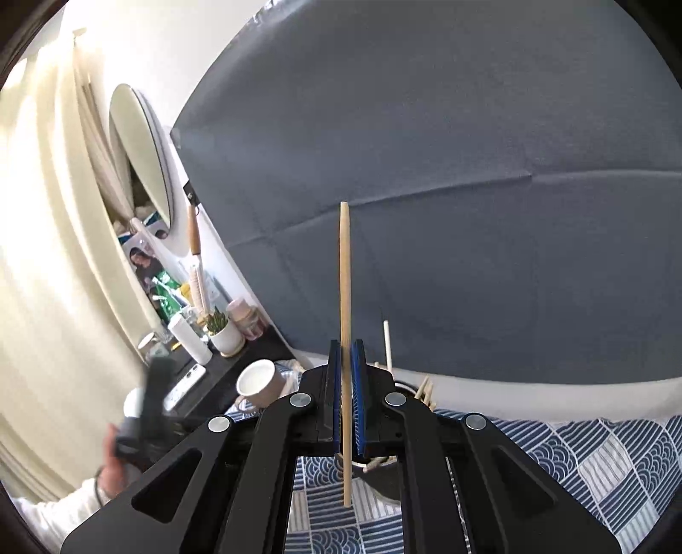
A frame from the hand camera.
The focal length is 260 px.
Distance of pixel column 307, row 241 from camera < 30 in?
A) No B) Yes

B

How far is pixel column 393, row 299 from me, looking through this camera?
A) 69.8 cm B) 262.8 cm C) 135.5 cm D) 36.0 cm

D

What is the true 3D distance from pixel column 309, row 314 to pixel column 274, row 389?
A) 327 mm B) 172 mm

B

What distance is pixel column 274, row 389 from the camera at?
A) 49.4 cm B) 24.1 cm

A

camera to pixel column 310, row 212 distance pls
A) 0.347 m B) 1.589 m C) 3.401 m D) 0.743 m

A

